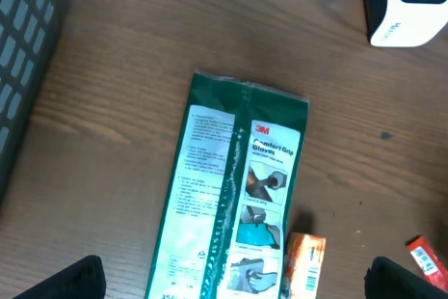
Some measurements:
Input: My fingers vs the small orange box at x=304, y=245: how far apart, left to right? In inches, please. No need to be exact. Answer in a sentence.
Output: The lateral offset of the small orange box at x=304, y=245 from the gripper fingertips is 3 in to the right.
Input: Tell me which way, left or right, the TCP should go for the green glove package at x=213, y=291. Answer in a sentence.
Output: To bring the tool in line with the green glove package at x=213, y=291, nudge it left.
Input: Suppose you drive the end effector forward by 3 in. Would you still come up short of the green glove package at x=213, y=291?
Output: Yep.
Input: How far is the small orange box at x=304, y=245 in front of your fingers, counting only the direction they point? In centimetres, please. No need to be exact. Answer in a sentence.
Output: Looking down the gripper's axis, the fingertips are behind the small orange box at x=304, y=245 by 18 cm.
